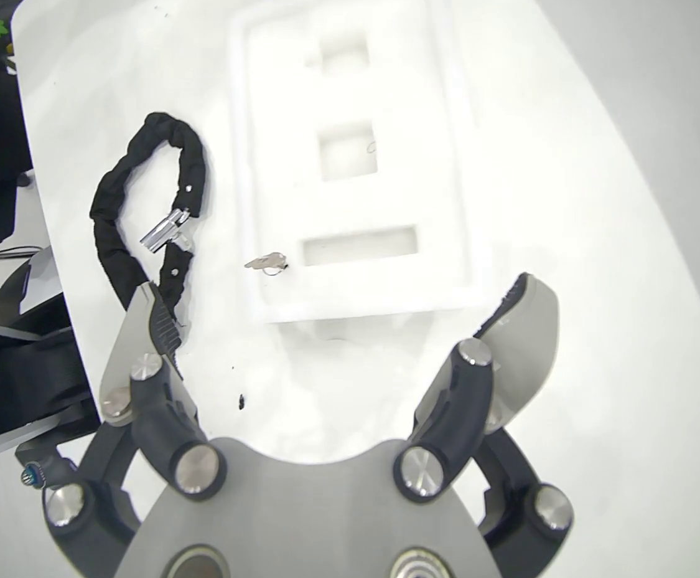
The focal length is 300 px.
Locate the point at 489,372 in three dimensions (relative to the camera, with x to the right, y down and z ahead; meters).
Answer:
(0.034, 0.021, 0.077)

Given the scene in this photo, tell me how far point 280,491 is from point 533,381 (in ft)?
0.21

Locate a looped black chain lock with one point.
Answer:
(192,159)

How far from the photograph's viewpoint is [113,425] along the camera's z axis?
74 millimetres

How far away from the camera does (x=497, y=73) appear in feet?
0.84

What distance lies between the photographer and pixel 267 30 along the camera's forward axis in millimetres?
247

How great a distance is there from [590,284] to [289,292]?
9.88 inches

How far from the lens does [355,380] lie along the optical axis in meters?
0.28

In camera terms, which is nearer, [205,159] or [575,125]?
[575,125]

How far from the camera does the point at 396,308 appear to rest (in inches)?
9.53

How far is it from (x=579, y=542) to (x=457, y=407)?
1.038 ft

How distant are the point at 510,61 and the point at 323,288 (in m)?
0.26

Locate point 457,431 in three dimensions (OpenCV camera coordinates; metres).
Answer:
(0.024, 0.032, 0.071)

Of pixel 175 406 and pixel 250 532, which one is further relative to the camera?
pixel 175 406

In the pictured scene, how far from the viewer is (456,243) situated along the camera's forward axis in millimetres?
238

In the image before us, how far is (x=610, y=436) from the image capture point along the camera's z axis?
256mm

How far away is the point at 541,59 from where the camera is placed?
25.1 cm

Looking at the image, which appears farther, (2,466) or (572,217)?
(2,466)
